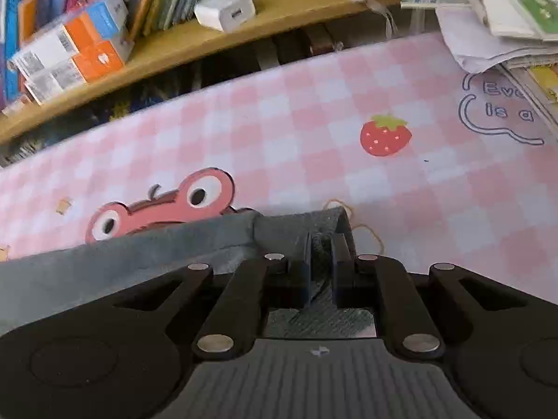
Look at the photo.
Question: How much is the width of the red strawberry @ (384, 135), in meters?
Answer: That'd be about 0.038 meters.

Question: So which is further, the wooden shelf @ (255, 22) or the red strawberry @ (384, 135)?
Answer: It's the wooden shelf.

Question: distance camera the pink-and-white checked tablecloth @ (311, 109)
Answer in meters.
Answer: Looks like 0.283 meters.

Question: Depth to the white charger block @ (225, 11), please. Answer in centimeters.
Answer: Close to 30.7 centimeters.

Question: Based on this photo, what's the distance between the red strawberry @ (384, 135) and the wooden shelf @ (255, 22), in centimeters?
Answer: 17.9 centimeters

